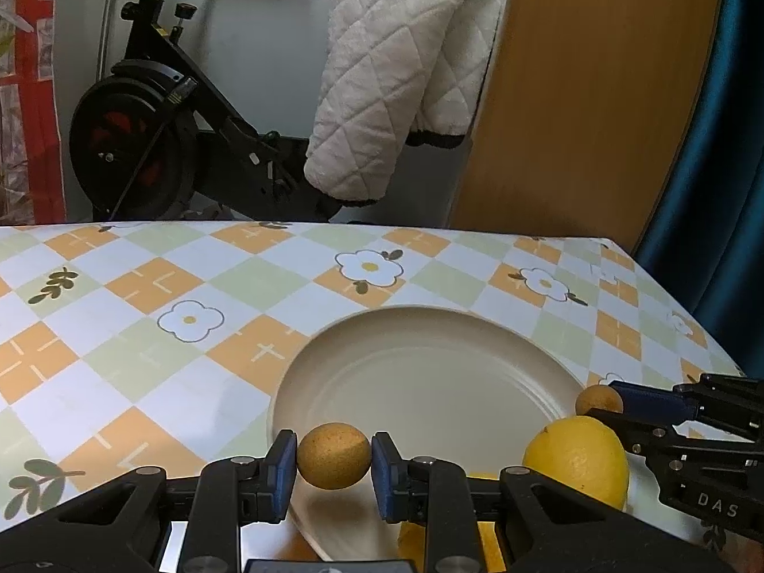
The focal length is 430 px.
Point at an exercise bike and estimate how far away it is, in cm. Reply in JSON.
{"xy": [158, 141], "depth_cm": 96.8}
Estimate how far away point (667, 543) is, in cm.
5.1
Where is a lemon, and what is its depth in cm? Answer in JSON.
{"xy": [577, 460], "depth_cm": 16.2}
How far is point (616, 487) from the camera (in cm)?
15.5
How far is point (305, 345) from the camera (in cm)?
22.7
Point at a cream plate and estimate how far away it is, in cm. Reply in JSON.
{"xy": [433, 376], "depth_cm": 25.4}
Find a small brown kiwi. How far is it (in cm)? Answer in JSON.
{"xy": [334, 457], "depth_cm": 14.5}
